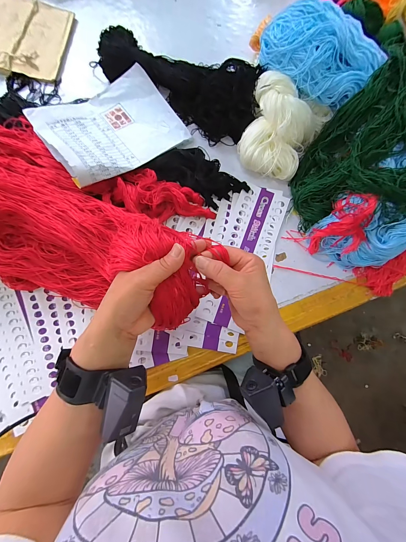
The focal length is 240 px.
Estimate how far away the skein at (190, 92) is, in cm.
40.6
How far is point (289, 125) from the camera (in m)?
0.351
